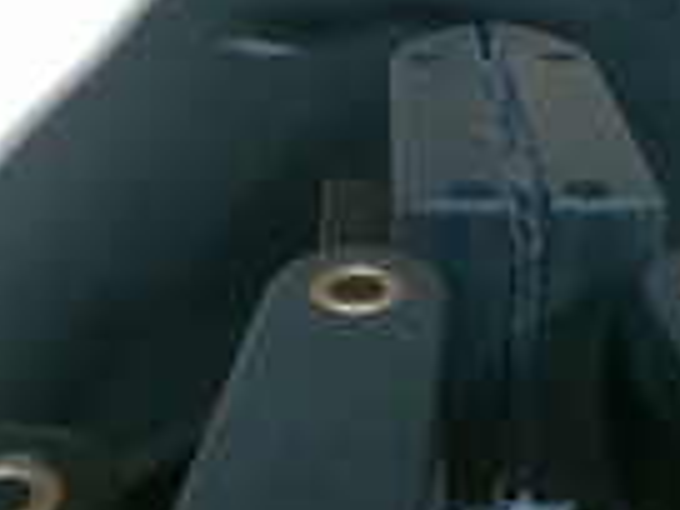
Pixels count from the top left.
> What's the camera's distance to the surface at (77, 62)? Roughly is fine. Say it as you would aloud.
Fifteen centimetres
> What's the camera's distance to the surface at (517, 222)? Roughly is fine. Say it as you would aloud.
Eight centimetres
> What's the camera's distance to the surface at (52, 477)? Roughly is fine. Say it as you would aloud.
Seven centimetres
